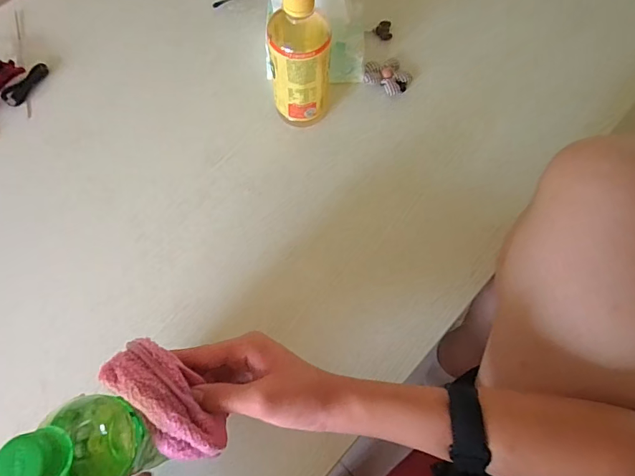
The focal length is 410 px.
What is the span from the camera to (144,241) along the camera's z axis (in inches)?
18.95

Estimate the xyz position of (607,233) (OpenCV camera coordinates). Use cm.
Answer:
(23.0, -0.4, 32.5)

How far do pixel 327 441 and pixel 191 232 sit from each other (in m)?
0.273

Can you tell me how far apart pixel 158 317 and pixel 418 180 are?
344 millimetres

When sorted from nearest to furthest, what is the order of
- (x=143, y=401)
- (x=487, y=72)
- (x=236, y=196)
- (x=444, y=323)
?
(x=143, y=401) < (x=444, y=323) < (x=236, y=196) < (x=487, y=72)

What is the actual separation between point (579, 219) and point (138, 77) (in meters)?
0.549

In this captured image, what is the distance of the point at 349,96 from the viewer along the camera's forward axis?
0.539 meters

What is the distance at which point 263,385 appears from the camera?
29.8cm

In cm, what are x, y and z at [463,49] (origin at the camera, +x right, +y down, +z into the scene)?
(20.4, -26.3, 57.4)

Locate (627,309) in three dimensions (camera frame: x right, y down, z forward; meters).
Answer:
(0.239, 0.055, 0.316)

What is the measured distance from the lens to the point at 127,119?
543 millimetres

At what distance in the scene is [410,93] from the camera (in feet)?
1.796

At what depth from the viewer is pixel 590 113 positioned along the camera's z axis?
53.3 centimetres

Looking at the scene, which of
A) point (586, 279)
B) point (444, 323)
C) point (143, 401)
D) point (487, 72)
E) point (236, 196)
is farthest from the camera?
point (487, 72)

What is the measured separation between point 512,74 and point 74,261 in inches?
23.83

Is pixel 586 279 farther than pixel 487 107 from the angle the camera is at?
No

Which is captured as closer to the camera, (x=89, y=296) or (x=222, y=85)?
(x=89, y=296)

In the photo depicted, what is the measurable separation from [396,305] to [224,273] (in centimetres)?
19.9

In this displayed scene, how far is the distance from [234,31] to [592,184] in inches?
19.21

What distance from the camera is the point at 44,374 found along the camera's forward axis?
430 mm

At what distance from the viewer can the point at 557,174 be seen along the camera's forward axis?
1.149ft

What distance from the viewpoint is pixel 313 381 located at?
12.42 inches
